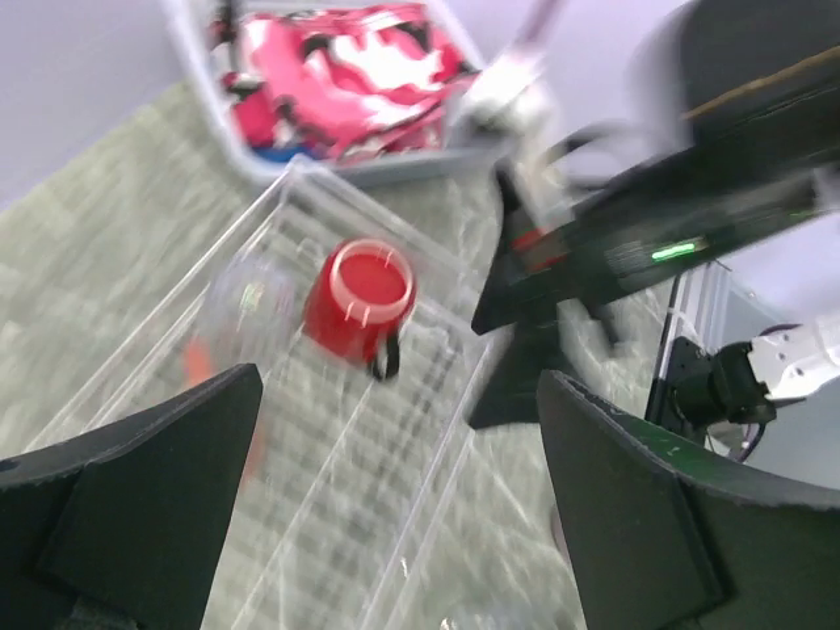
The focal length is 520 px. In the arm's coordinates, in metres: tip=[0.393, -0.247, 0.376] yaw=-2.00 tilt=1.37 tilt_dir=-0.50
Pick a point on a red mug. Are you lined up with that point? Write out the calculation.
Red mug: pixel (362, 294)
Going straight down, the gripper lands at: (276, 514)
Error right in the image ≈ 0.037 m
Error up in the image ≈ 0.162 m
Image right, in the arm's axes = (cos(yaw), sin(yaw)) = (cos(-2.00), sin(-2.00)) = (-0.416, -0.909)
Image up, in the arm's axes = (-sin(yaw), cos(yaw)) = (0.909, -0.416)
Move = error right × image right + error up × image up = 0.037 × (-0.416, -0.909) + 0.162 × (0.909, -0.416) = (0.132, -0.101) m
Target = tip + move = (0.393, -0.247) + (0.132, -0.101) = (0.525, -0.348) m
Length of the move = √(0.132² + (-0.101)²) = 0.166 m
Lined up (within 0.02 m)? 0.166 ≥ 0.02, so no
